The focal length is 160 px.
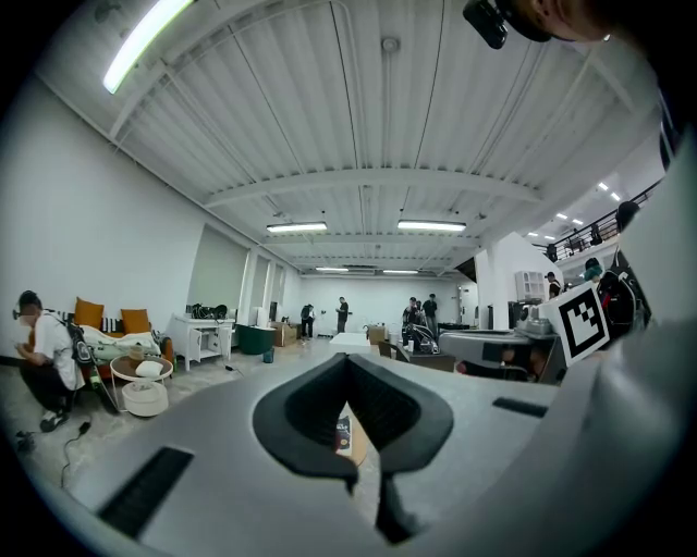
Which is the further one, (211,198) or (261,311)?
(261,311)

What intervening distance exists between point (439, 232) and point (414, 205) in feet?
4.207

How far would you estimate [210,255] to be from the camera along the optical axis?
273.9cm

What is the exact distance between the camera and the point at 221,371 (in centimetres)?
194.7

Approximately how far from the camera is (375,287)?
4999 millimetres

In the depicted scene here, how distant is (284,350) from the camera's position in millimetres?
3797

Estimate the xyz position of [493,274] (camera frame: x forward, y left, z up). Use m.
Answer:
(2.813, -3.118, 0.010)

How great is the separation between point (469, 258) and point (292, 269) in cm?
541.4

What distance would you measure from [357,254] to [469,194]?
10.801ft

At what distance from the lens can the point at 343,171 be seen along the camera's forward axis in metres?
1.862

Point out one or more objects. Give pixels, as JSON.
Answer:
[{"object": "table", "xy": [357, 444]}]

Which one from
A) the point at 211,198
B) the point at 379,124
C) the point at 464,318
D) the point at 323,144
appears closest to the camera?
the point at 379,124

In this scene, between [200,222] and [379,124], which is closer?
[379,124]

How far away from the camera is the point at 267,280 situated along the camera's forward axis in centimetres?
476.8

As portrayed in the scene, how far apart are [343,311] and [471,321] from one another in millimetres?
4138

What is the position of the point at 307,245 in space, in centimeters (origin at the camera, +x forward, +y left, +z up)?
(429.9, 107.0, 80.7)

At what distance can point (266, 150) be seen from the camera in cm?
154.1

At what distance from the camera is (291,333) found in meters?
4.700
